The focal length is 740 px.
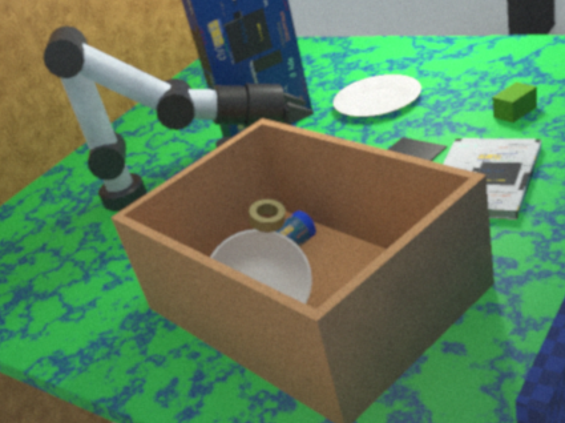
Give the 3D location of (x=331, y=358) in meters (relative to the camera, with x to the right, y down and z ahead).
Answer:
(0.052, 0.157, 0.785)

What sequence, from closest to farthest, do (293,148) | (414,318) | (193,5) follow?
(414,318) → (293,148) → (193,5)

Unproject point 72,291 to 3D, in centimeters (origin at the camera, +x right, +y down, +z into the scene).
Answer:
(-34.6, 13.2, 119.5)

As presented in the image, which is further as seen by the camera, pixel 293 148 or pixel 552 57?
pixel 552 57

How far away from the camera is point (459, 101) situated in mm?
1435

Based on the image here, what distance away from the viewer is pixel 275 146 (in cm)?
116.5

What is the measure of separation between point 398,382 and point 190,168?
0.43m

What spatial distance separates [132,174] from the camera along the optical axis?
4.652ft

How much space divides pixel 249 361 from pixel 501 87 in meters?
0.81

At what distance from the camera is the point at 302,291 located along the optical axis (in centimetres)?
102.5

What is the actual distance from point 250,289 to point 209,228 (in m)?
0.33

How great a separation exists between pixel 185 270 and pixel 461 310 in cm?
35.6

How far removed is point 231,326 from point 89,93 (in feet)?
1.87

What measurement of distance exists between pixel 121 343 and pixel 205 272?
0.25 meters

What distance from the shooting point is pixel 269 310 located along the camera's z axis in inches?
32.19

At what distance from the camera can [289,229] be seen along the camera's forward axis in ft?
3.68

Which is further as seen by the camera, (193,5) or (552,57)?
(552,57)

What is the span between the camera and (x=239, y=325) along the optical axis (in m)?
0.90

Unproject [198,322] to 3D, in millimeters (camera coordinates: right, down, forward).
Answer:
(-114, 151, 995)

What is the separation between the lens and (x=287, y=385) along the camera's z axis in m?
0.89

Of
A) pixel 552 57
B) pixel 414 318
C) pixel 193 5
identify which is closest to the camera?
pixel 414 318

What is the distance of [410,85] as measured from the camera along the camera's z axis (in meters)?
1.51

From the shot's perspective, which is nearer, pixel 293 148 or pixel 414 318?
pixel 414 318
